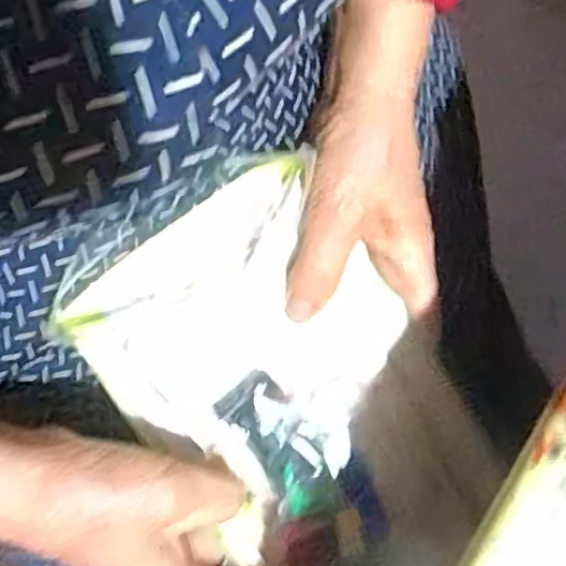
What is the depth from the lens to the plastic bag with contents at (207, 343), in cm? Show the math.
Opposite edges: (172, 220), (334, 475)
Real size across the line of sight ≈ 14.2 cm
Size in pixels = √((334 − 172)² + (475 − 220)²) = 302 px
Focal length ≈ 730 px
Depth = focal length × real size / size in pixels = 730 × 14.2 / 302 = 34.3 cm
